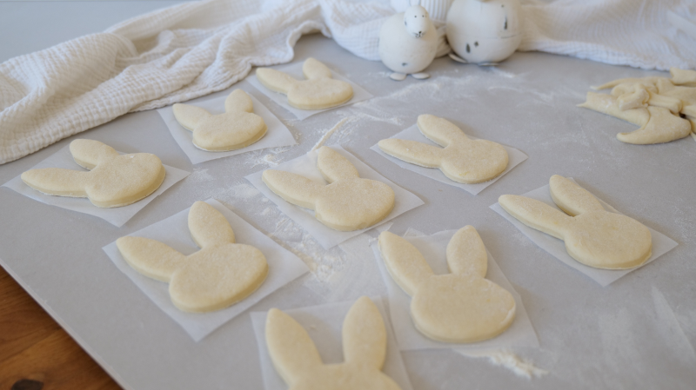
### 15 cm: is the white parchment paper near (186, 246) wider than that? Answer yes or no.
no

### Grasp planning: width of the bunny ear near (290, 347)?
2.8 cm

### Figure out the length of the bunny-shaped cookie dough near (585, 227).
12.5 cm

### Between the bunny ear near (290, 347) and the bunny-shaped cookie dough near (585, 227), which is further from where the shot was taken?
the bunny-shaped cookie dough

